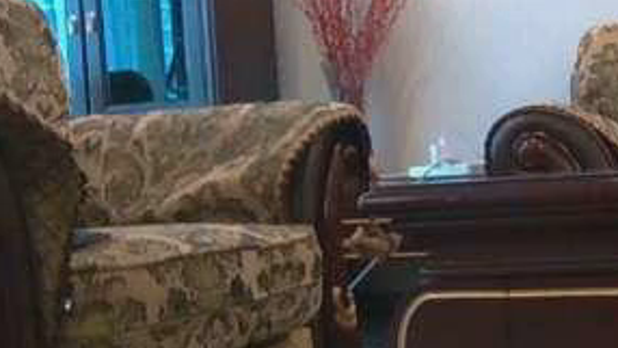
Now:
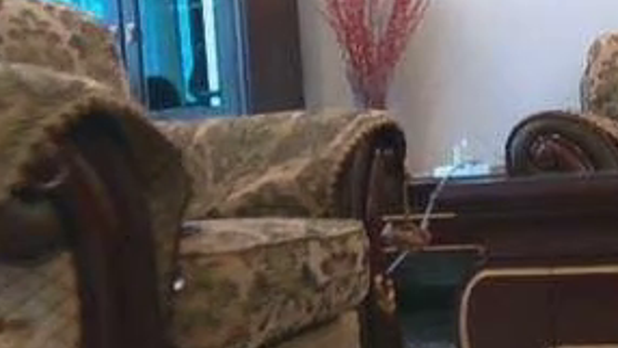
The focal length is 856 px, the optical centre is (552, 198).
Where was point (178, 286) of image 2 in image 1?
[67, 307]
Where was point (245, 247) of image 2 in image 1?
[157, 259]
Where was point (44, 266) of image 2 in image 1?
out of view
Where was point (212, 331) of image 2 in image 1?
out of view
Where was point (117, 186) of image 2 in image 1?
out of view
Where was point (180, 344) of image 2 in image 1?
out of view
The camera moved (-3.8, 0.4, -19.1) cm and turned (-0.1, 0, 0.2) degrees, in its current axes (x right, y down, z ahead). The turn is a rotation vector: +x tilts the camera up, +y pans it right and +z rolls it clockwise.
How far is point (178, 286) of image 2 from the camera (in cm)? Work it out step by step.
Same point in image 1: (67, 307)
Lens distortion: small
Corrected for the turn = (67, 307) rotated by (0.1, 0, -0.2) degrees = (67, 307)
Shift in x = 67 − 178 = -111 px
Pixels from centre = 67 − 552 = -485 px
Depth = (focal length × move right − pixels from centre × move ahead) / shift = (856 × (-3.8) − (-485) × (-19.1)) / (-111) = (-3252.8 − 9263.5) / (-111) = -12516.3 / (-111) = 112.8 cm
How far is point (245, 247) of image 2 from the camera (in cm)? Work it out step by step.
Same point in image 1: (157, 259)
Lens distortion: small
Corrected for the turn = (157, 259) rotated by (0.1, 0, -0.2) degrees = (157, 259)
Shift in x = 157 − 245 = -88 px
Pixels from centre = 157 − 552 = -395 px
Depth = (focal length × move right − pixels from centre × move ahead) / shift = (856 × (-3.8) − (-395) × (-19.1)) / (-88) = (-3252.8 − 7544.5) / (-88) = -10797.3 / (-88) = 122.7 cm
